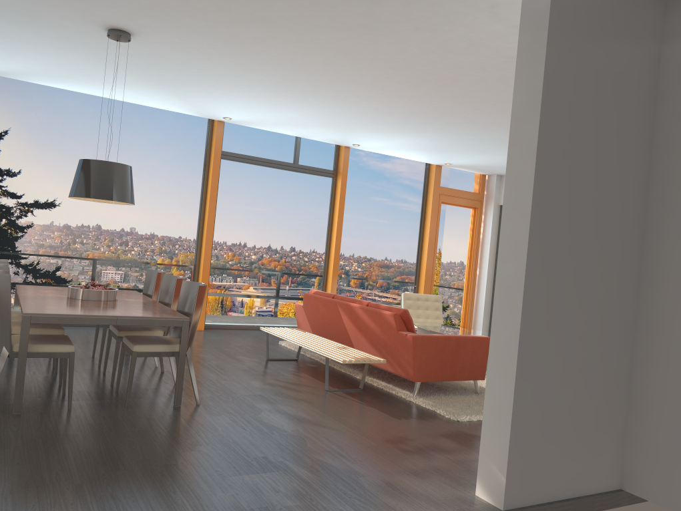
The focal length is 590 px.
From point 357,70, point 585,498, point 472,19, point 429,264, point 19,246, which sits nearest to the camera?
point 585,498

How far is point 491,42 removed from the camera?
477cm

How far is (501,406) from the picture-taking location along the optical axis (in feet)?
11.0

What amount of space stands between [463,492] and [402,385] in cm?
270

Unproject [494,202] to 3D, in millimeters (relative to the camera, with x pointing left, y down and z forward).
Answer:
(-2957, -1027, 11366)

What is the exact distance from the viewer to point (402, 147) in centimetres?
953

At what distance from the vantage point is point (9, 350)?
13.6 ft

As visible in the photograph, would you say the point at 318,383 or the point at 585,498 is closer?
the point at 585,498

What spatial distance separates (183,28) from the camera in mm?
5120

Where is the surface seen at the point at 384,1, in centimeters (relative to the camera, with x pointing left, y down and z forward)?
(-32, -181, 420)

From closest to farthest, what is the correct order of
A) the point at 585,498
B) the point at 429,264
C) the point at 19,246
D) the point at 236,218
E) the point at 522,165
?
the point at 522,165, the point at 585,498, the point at 19,246, the point at 236,218, the point at 429,264

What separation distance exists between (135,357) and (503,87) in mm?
4257

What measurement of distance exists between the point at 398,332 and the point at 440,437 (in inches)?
55.3

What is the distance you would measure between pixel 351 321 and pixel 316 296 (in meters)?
0.84

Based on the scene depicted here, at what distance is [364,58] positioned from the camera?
214 inches

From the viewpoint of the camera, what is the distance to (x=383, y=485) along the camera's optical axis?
11.4 ft

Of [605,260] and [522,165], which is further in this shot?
[605,260]

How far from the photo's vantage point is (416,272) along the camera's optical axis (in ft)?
36.2

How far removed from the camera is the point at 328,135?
9187mm

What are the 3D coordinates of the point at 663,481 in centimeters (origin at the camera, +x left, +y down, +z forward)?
(-195, 136, 357)

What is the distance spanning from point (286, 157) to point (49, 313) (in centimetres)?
590

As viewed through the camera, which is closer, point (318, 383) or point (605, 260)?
point (605, 260)

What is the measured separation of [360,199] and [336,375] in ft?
14.7
